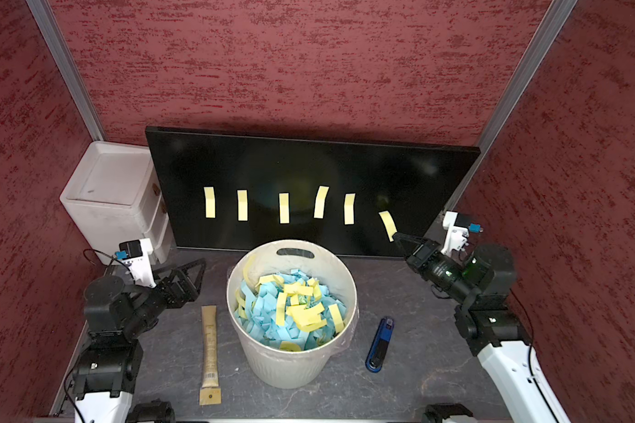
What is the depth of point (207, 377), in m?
0.828
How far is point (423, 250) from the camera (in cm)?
64.9
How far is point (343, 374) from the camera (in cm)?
85.0
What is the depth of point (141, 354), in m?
0.536
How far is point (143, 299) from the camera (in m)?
0.561
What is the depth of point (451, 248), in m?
0.641
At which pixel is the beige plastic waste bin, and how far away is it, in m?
(279, 368), 0.687 m
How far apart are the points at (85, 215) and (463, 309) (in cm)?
90.1
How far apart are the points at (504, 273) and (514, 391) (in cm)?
16.7
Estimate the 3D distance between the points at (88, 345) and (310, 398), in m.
0.535
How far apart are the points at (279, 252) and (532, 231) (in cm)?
67.4
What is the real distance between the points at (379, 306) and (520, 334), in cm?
47.5
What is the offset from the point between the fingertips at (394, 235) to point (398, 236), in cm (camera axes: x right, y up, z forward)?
0.5, -0.3, -0.9
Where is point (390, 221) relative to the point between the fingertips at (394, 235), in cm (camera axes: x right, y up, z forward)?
-0.5, 3.1, 1.4
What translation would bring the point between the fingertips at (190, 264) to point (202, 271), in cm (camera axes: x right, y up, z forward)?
3.5, -1.1, -4.5
